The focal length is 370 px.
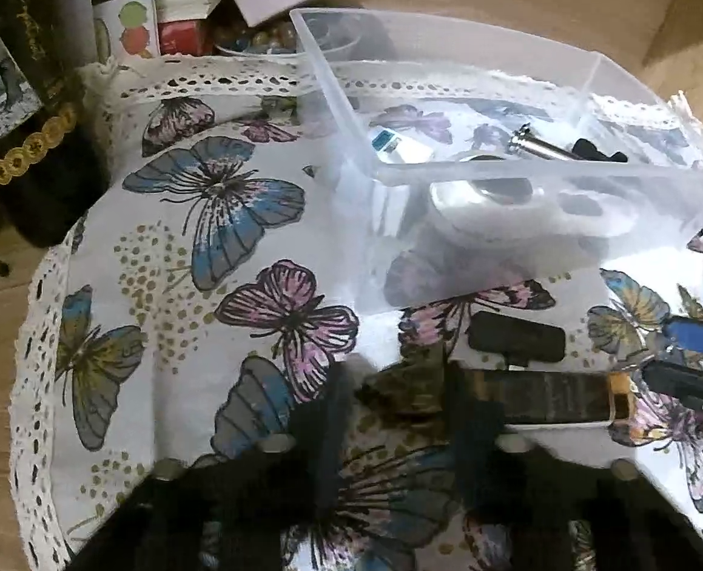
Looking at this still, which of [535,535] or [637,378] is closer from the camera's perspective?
[535,535]

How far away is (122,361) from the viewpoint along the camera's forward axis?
12.3 centimetres

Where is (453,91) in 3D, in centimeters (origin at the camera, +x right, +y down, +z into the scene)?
(7.8, -15.5, 26.1)

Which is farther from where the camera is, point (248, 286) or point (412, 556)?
point (248, 286)

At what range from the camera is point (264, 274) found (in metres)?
0.148

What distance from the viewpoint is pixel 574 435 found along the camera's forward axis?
120 millimetres

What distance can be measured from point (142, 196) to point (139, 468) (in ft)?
0.405

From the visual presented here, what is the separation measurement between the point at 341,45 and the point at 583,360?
0.220m

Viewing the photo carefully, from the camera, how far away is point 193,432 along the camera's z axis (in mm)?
111

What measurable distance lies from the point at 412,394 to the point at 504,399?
0.111ft

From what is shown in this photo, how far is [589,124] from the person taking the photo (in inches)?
10.00

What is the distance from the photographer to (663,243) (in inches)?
7.11

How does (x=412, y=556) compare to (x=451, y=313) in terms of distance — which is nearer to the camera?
(x=412, y=556)

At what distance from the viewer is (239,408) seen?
0.388 feet

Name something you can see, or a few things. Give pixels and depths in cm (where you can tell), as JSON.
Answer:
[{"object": "dark bottle", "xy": [15, 69]}, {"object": "cloth", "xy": [185, 263], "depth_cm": 14.9}, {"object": "clear plastic bin", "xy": [549, 190]}, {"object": "small black block", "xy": [518, 342], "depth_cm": 13.8}]

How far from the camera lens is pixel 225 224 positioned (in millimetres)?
159

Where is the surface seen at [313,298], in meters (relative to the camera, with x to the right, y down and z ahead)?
(-0.015, 0.005, 0.145)

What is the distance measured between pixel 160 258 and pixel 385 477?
0.127 m
